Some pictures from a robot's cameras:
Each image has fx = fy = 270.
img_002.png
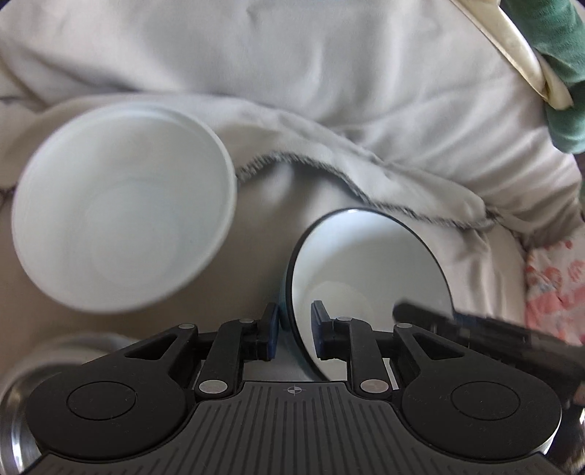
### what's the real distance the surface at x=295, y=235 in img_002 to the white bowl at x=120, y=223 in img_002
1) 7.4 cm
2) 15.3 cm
2

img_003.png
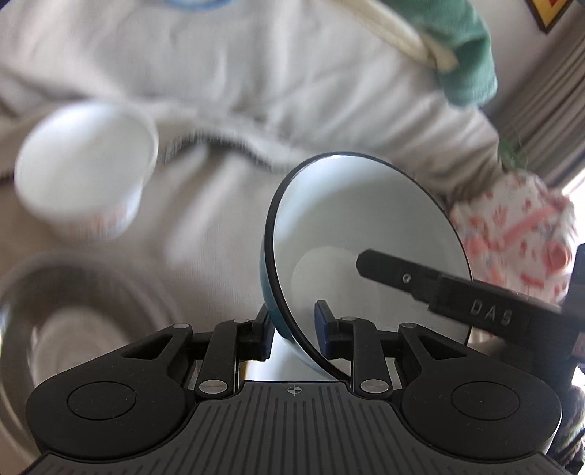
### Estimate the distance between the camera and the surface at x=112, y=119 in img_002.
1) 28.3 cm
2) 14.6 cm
2

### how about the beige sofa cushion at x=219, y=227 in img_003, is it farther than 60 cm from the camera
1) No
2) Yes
1

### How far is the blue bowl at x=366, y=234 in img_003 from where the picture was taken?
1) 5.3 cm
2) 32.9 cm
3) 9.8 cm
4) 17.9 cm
4

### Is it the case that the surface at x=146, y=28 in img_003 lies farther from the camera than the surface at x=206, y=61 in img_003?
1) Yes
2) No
2

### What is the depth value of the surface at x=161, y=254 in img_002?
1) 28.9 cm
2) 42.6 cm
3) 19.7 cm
3

